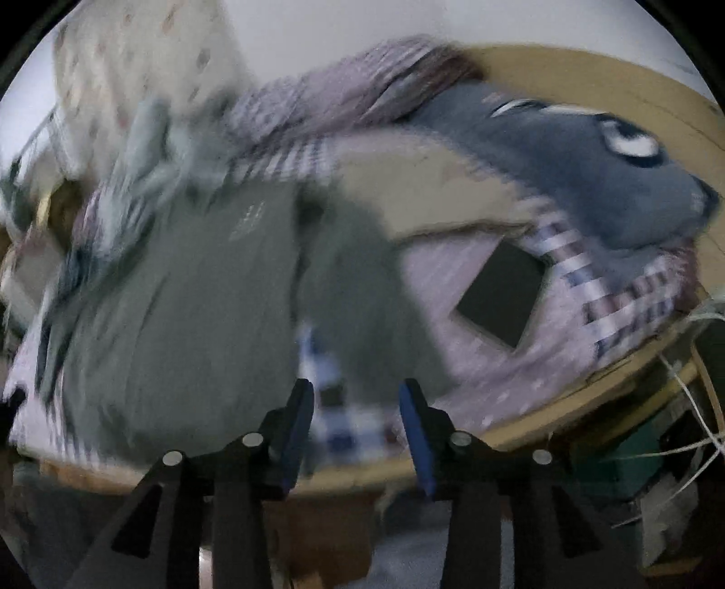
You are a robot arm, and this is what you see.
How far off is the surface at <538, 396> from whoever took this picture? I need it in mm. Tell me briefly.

In camera coordinates, the surface at <538, 396> has a depth of 236 millimeters.

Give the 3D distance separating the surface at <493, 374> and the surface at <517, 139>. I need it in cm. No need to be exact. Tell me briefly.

distance from the surface at <493, 374> to the surface at <517, 139> is roughly 46 centimeters

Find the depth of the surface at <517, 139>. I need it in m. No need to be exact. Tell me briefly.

In this image, the depth of the surface at <517, 139> is roughly 0.40 meters.

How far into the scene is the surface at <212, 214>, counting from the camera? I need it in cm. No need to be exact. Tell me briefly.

From the viewpoint of this photo, the surface at <212, 214> is 52 centimeters away.

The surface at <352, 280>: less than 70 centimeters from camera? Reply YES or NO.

YES

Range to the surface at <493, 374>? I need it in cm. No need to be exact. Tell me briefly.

In camera coordinates, the surface at <493, 374> has a depth of 24 centimeters.

